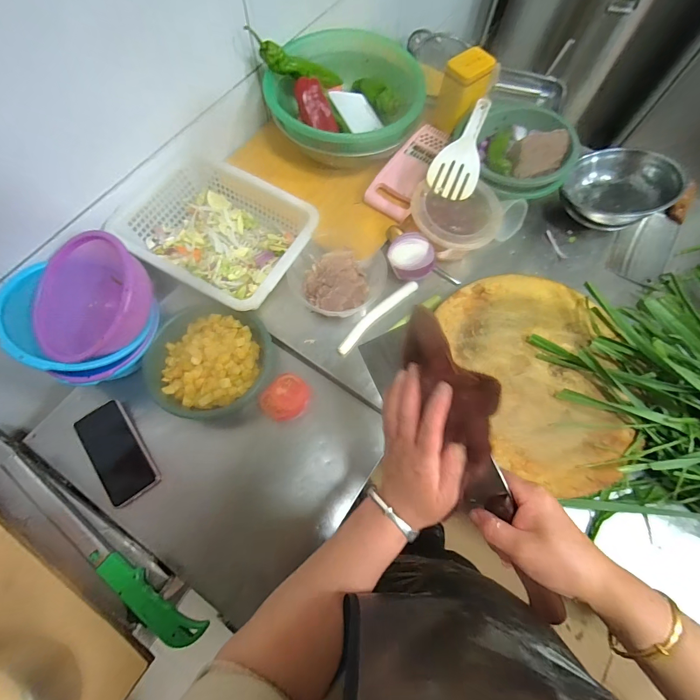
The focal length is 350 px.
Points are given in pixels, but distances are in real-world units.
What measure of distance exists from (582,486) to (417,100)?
0.747 metres

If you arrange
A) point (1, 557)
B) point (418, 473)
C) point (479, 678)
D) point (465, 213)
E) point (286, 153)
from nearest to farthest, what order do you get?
point (479, 678)
point (418, 473)
point (1, 557)
point (465, 213)
point (286, 153)

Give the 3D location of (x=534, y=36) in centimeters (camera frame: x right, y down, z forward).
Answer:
(77.4, -131.6, 145.6)

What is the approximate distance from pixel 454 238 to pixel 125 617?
766 mm

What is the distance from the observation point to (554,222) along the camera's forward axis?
0.741m

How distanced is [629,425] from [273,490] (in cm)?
57.0

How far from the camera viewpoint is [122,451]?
0.557m

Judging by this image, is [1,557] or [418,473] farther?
[1,557]

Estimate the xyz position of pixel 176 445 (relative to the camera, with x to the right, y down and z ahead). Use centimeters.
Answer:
(-29.7, 16.3, 59.2)

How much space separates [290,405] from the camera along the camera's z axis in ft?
1.849

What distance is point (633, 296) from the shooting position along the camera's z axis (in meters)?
0.691

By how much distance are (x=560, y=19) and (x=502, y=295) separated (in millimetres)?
1532

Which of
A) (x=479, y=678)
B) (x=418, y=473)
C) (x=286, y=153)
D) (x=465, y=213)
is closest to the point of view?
(x=479, y=678)

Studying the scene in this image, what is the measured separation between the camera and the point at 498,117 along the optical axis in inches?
29.72

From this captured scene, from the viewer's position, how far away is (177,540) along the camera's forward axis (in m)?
0.540

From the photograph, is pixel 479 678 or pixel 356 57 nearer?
pixel 479 678

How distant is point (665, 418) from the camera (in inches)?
19.80

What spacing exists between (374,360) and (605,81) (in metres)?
1.797

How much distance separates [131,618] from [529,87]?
1613 mm

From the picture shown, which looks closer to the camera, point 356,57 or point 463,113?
point 463,113

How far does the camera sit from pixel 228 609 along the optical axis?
49.7 centimetres

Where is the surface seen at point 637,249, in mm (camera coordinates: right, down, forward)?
(611, -213, 736)

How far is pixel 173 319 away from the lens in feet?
1.975
